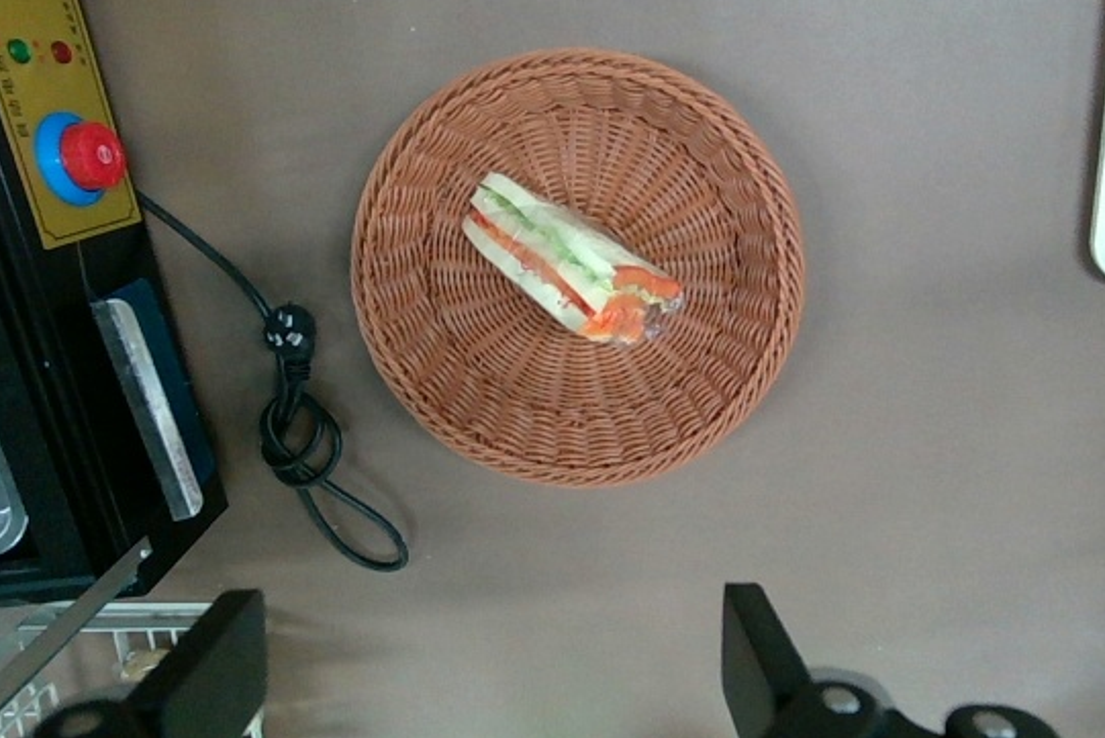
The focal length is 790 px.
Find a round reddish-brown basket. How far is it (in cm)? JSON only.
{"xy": [419, 338], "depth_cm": 54.9}
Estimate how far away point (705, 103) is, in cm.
48.9
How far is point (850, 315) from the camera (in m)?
0.566
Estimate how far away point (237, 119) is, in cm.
54.5
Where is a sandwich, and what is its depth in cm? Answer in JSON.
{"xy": [562, 260], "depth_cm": 47.3}
